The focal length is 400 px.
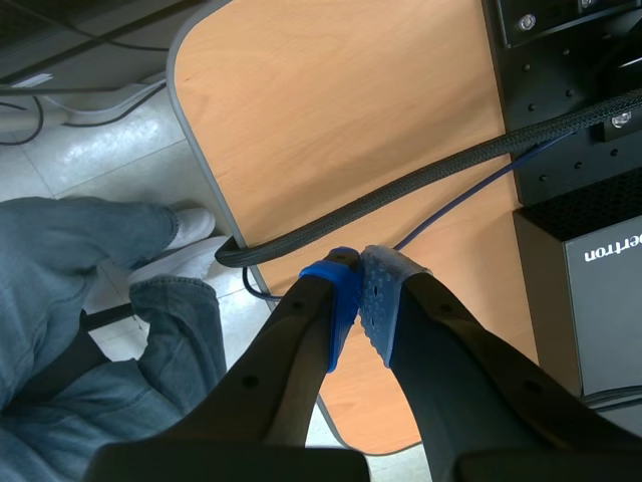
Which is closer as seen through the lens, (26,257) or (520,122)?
(520,122)

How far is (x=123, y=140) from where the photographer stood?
991 mm

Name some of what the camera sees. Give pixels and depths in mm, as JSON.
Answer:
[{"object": "wooden desk", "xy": [331, 130], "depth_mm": 312}]

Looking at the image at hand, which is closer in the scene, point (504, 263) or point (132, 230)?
point (504, 263)

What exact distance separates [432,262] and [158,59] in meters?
0.66

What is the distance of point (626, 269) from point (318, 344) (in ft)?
0.95

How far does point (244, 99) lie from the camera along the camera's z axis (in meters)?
0.30

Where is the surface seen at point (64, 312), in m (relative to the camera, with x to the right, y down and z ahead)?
(-0.455, 0.112, 0.685)

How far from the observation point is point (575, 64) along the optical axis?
295mm

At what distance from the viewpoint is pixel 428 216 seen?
34.2 centimetres

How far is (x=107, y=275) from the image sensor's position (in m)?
1.06

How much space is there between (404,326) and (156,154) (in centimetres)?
104.4

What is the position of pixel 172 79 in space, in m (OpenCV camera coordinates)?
(-0.114, -0.127, 0.294)

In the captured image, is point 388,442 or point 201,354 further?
point 201,354

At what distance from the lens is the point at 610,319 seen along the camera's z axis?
30.1cm

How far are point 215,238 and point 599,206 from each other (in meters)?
0.92

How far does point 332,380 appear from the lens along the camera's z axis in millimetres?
406

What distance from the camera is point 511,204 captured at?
0.34 meters
